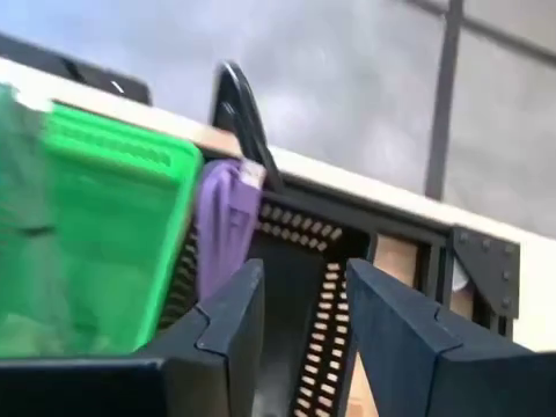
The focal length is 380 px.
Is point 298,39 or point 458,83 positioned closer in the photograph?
point 298,39

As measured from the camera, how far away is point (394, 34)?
5.168 feet

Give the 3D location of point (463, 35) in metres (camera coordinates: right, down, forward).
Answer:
(0.838, -0.780, 1.686)

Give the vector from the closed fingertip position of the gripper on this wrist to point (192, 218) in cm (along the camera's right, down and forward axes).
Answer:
(-6.0, -1.3, 11.2)

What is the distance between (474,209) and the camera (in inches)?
57.10

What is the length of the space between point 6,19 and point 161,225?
1.346 metres

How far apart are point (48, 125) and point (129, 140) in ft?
0.140

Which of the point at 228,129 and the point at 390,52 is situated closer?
the point at 228,129

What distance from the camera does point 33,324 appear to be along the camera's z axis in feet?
0.734

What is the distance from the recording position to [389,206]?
0.953 feet

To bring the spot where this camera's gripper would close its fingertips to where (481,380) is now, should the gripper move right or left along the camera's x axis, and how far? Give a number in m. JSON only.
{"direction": "right", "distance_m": 0.017}

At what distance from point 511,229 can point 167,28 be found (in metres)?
1.321

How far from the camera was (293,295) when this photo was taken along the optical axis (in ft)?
0.877

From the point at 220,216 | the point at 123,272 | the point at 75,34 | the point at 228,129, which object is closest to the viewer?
the point at 220,216

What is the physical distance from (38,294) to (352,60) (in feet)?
4.869

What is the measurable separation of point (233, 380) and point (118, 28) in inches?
57.47

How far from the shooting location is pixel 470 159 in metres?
1.508

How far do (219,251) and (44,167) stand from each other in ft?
0.349

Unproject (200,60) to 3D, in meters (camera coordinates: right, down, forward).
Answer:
(-0.269, -0.516, 1.308)

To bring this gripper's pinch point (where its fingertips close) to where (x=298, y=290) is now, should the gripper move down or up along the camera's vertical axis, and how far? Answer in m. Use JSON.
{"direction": "down", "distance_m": 0.040}

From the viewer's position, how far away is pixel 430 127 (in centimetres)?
149.4

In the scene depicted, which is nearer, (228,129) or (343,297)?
(343,297)

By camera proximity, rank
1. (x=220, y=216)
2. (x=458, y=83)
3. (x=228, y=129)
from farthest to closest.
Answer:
(x=458, y=83) > (x=228, y=129) > (x=220, y=216)

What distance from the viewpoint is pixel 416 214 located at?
295 mm

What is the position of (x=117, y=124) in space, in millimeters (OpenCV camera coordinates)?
(-93, -49, 217)

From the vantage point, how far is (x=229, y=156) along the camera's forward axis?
26.6cm

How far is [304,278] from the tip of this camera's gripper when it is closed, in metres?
0.167
